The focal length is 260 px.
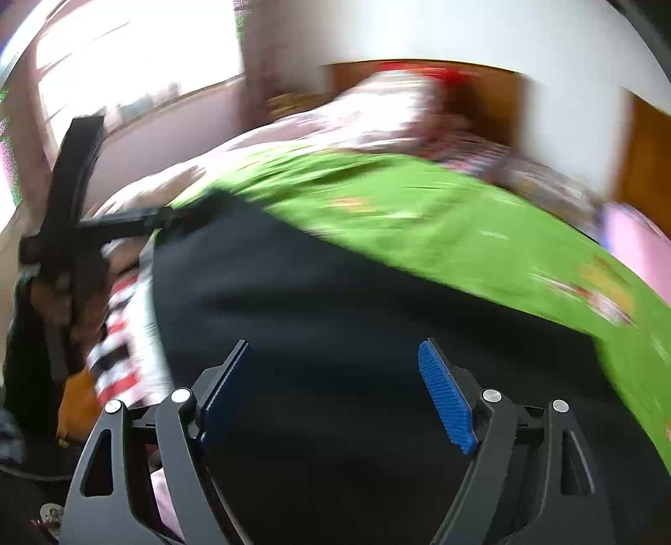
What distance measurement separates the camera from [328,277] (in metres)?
0.244

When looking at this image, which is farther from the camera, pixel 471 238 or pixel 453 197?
pixel 453 197

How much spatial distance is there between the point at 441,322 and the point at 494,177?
97.3 centimetres

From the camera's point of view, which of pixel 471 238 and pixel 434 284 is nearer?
pixel 434 284

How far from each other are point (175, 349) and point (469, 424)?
0.253 meters

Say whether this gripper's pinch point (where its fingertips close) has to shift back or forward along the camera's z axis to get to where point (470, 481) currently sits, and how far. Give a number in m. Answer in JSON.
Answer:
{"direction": "back", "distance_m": 0.091}

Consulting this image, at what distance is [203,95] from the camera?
149.2 centimetres

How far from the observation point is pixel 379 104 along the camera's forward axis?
1050 mm

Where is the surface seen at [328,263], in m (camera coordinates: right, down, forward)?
(-0.008, -0.014, 0.254)

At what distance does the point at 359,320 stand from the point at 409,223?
16.3 centimetres

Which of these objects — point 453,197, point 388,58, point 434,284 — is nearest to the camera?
point 434,284

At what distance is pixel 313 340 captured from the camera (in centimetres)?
21.4

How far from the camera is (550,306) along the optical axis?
0.205 m

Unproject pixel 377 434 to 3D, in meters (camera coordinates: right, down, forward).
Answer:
(0.028, 0.111, 0.158)

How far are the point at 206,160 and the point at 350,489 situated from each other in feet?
3.222

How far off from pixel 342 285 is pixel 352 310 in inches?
1.03

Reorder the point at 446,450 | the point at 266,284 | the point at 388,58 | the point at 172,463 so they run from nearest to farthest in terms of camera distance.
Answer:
the point at 172,463
the point at 446,450
the point at 266,284
the point at 388,58

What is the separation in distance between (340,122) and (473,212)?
1140 millimetres

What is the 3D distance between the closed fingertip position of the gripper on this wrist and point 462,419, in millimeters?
75

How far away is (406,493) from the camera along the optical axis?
0.404 ft

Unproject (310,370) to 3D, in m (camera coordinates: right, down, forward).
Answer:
(-0.022, 0.075, 0.198)

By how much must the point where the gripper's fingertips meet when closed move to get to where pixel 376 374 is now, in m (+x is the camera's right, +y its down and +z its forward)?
(0.029, 0.039, 0.062)

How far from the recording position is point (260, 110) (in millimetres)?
1723

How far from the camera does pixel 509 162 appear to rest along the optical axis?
3.097ft

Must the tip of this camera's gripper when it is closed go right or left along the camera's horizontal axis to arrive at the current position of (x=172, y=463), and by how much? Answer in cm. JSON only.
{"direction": "left", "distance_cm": 4.1}

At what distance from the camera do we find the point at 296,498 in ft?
0.419

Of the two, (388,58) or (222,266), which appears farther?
(388,58)
